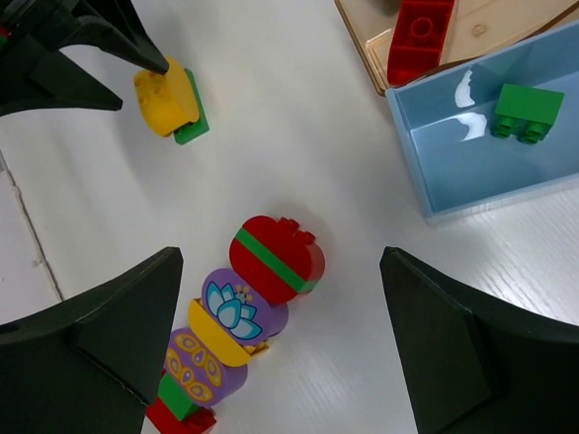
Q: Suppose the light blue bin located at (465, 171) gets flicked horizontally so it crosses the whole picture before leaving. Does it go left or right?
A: Left.
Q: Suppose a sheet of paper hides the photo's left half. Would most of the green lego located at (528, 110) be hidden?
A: No.
